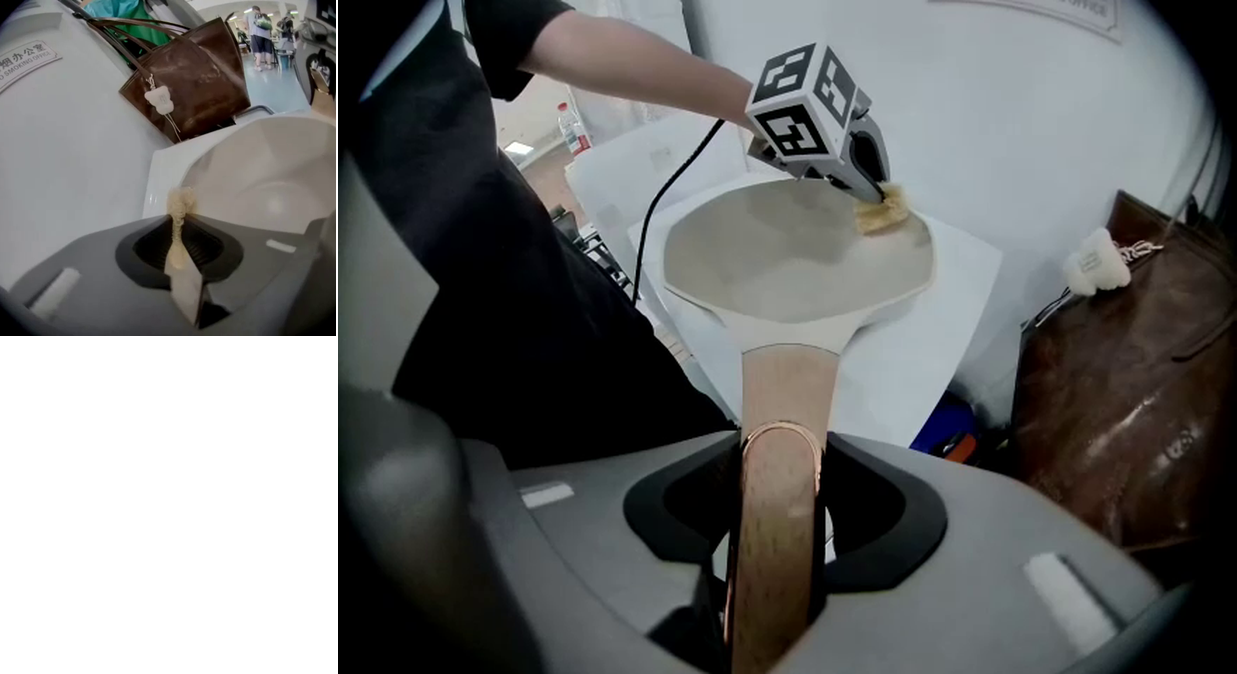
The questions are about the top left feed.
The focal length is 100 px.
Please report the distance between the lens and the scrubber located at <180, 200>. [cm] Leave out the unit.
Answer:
11.1
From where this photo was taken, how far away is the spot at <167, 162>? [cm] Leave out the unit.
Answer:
23.3
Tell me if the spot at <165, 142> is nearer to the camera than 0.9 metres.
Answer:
Yes.
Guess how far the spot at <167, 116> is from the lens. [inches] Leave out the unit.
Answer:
10.9
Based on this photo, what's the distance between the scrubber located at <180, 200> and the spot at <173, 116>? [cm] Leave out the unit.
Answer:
26.0
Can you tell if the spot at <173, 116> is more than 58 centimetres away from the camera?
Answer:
No.
